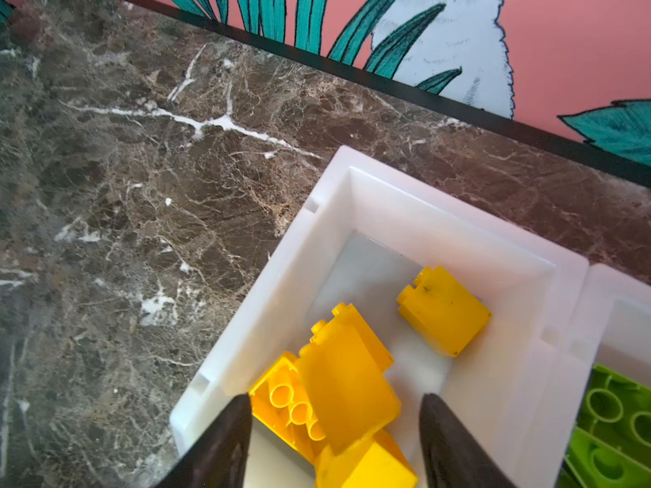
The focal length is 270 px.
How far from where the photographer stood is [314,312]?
0.194 meters

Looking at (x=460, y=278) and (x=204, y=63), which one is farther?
(x=204, y=63)

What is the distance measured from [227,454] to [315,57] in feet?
1.044

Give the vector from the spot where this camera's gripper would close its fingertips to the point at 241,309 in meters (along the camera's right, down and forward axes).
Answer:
(-0.041, -0.025, 0.030)

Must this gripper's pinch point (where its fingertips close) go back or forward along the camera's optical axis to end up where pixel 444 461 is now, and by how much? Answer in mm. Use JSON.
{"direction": "back", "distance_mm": 22}

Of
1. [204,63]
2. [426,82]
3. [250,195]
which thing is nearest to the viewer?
[250,195]

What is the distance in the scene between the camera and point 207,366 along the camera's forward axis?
0.390ft

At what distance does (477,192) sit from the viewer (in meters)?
0.206

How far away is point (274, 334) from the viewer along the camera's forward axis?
0.488ft

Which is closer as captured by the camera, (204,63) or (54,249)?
(54,249)

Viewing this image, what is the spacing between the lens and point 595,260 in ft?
0.590

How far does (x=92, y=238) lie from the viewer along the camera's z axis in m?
0.241

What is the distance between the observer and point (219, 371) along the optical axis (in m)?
0.118

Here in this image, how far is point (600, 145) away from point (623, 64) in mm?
65

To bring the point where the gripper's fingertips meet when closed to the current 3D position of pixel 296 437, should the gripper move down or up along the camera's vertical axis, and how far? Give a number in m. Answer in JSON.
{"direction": "down", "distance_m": 0.048}

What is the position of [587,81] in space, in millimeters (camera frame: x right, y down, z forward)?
(193, -111, 198)

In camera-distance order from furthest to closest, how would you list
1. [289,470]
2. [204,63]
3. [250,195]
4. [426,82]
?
[204,63] → [426,82] → [250,195] → [289,470]

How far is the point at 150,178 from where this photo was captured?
0.828 feet

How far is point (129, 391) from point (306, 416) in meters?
0.138

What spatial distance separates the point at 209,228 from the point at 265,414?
0.467 ft

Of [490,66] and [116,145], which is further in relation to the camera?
[116,145]

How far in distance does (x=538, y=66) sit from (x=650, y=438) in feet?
0.741

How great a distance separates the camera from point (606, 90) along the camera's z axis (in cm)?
19.7

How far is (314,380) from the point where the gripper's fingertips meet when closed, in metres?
0.035

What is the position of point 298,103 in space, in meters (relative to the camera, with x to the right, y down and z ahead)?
(-0.025, -0.121, 0.256)

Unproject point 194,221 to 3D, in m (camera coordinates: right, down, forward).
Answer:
(-0.110, -0.017, 0.233)

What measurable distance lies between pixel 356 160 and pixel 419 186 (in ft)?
0.110
